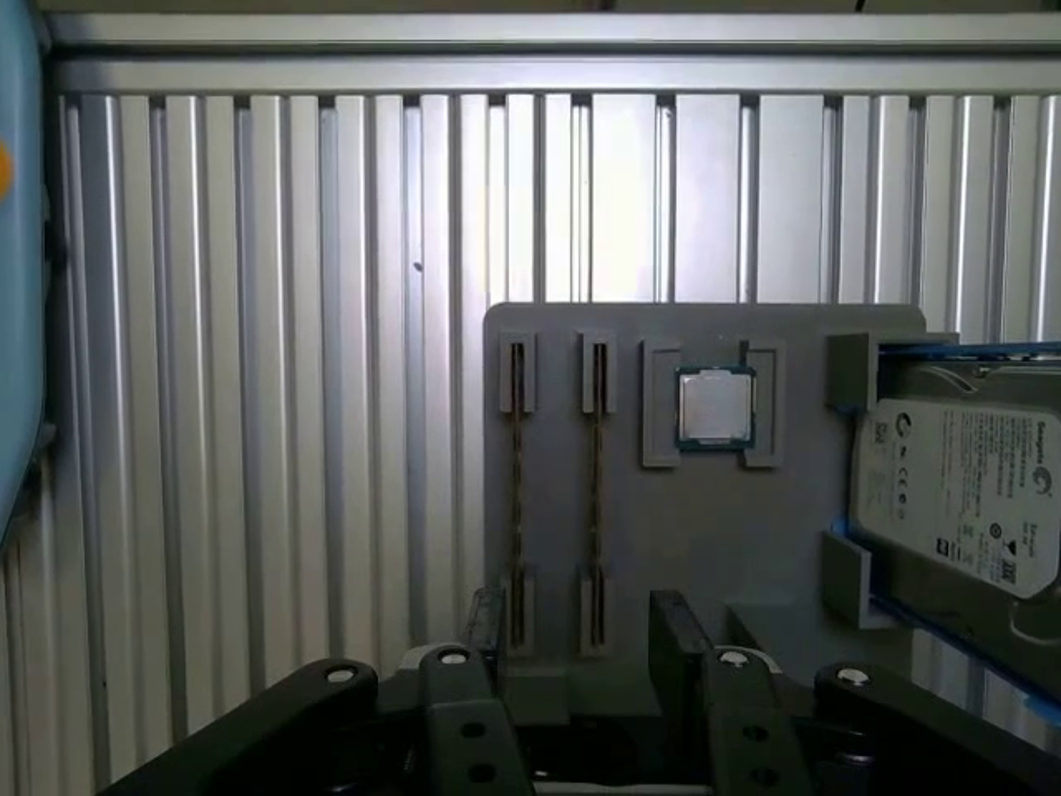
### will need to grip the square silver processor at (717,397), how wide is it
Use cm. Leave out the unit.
3.3

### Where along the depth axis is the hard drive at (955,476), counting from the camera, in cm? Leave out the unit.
23.1

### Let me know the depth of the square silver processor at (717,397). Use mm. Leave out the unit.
294

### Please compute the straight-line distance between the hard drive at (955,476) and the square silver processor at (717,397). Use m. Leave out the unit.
0.097

